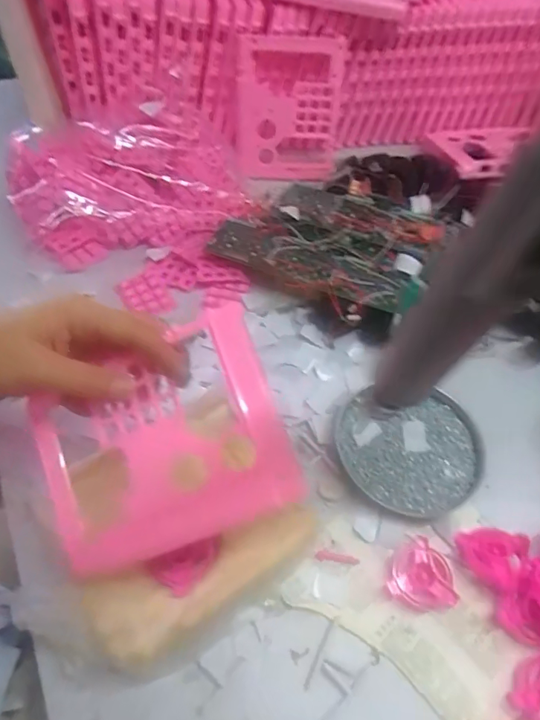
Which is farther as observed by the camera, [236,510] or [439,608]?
[439,608]

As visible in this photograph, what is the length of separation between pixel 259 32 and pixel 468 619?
0.63 metres

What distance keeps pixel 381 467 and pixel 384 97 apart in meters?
0.48

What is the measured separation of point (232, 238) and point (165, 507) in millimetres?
341

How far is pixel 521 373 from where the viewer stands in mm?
505

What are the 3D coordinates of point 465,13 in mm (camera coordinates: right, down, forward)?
(222, -393, 554)

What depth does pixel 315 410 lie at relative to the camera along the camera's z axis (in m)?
0.46

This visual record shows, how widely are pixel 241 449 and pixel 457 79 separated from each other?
60.0 centimetres

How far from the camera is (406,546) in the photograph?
0.39m

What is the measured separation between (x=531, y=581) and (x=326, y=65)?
0.58 m

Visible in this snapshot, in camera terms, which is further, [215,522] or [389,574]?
[389,574]

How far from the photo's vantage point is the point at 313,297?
518 millimetres

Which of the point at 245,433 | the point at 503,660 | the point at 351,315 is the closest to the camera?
the point at 245,433

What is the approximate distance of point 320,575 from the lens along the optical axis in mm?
374

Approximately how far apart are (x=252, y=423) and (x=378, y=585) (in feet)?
0.65

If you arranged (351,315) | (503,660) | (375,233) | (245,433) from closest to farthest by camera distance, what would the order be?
1. (245,433)
2. (503,660)
3. (351,315)
4. (375,233)

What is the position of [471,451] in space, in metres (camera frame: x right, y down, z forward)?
(0.188, 0.086, 0.438)

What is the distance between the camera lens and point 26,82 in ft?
1.88

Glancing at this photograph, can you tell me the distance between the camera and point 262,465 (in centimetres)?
27.9

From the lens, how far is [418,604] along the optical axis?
367 mm

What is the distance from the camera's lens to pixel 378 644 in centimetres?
35.1

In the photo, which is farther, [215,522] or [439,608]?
[439,608]

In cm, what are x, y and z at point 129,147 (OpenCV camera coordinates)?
(-15.8, -23.8, 55.2)
